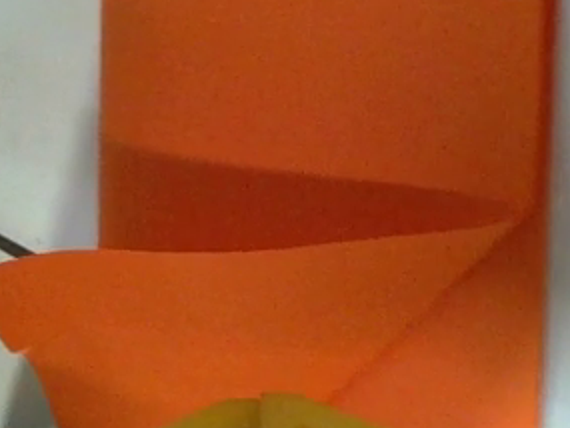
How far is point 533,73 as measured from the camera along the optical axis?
114 millimetres

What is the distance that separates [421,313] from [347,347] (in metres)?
0.016

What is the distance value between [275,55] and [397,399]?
6.3 cm

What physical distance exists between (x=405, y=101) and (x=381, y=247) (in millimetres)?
24

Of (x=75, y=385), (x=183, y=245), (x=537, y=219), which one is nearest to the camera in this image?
(x=537, y=219)

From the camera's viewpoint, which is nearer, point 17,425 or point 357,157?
point 357,157

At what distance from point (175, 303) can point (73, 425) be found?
51mm

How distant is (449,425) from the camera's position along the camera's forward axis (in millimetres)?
129

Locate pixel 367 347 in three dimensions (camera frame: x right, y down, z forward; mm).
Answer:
(14, 22, 136)

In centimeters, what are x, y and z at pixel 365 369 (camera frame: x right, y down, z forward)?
(1.3, 2.6, 13.8)

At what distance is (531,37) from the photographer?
11.4 cm

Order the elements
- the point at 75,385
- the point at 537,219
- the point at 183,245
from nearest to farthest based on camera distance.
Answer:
1. the point at 537,219
2. the point at 183,245
3. the point at 75,385

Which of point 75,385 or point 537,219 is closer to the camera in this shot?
point 537,219

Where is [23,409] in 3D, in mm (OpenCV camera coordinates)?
(-67, 49, 202)

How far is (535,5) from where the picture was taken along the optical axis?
0.371 feet

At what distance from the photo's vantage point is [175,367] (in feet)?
0.535

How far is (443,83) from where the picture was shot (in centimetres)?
12.3

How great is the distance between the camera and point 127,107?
0.167 meters

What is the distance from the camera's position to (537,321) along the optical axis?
11.8cm

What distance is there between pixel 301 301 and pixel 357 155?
1.10 inches

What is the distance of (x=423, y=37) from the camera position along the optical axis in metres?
0.124

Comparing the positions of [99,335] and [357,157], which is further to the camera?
[99,335]
